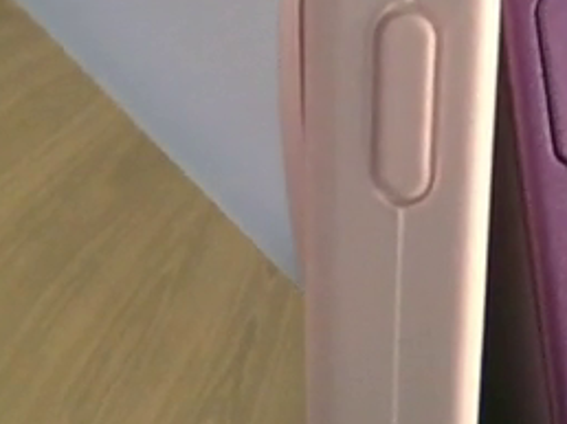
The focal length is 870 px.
[INFO] measured depth of point [64, 51]: 662 mm
[INFO] camera range to point [297, 378]: 643 mm
[INFO] distance from camera to point [198, 313]: 602 mm
[INFO] point [60, 71] → point [198, 313] length: 204 mm
[INFO] point [493, 299] → point [64, 51] length: 634 mm
[INFO] true distance point [181, 374] to point [346, 143]: 517 mm
[INFO] range to point [60, 71]: 642 mm
